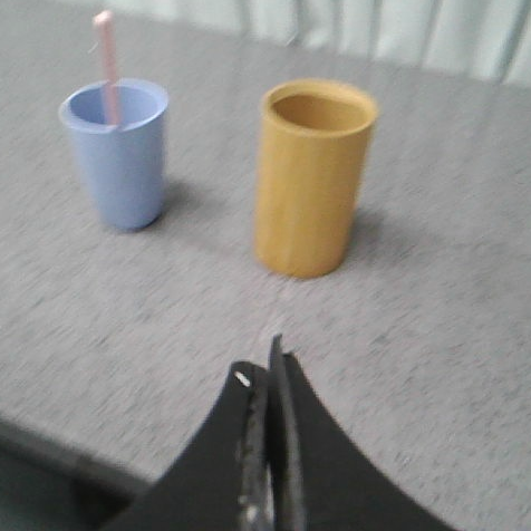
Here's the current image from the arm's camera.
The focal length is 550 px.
Which edge should a side-to-side scan start from, right or left, if the tall yellow-brown bamboo cylinder at (317, 121) is meant to come ahead of the blue cup?
right
To put a marker next to the blue cup on the side nearest the tall yellow-brown bamboo cylinder at (317, 121), should it go on the left or right of the blue cup in the photo?
right
